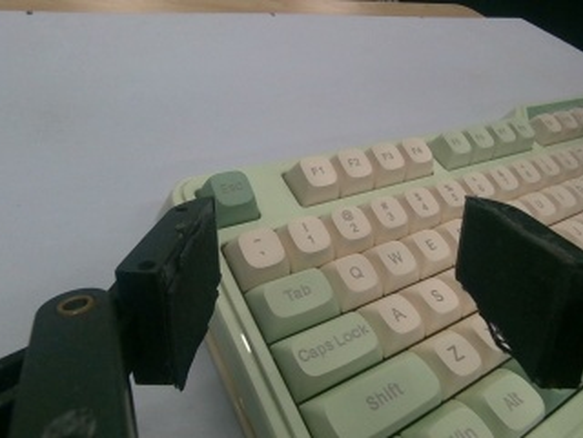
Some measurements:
Depth to point x=22, y=24, please. I need it in cm. Roughly is fine. Say it as you would aloud.
Twenty-seven centimetres

Tell me how far into the scene point x=102, y=172 sits, measured from the camera. I need it in cm. Roughly is fine. Say it as you would aloud.
Nineteen centimetres

Camera-to-point x=523, y=161 range in cm? Roughly is fine. Say it as you would aloud.
Twenty centimetres

Point x=483, y=225 — depth in cm? Roughly is fine. Say it as you would aloud.
Nine centimetres

If I'm looking through this camera, how far away is point x=458, y=344 in cm? Roughly is fine. Say it as you would aloud.
Thirteen centimetres

What's the distance from my viewpoint to point x=164, y=48 in cm? Roughly is fine. Say it as you would aloud.
Twenty-nine centimetres

Estimate depth: point x=217, y=141. I need it in cm. Roughly is fine. Say it as you would aloud.
Twenty-three centimetres

If you measured straight from point x=483, y=225 to point x=217, y=141 with a ruler, what would you get in cm? Roughly is fine. Say it as you would aloud.
Seventeen centimetres

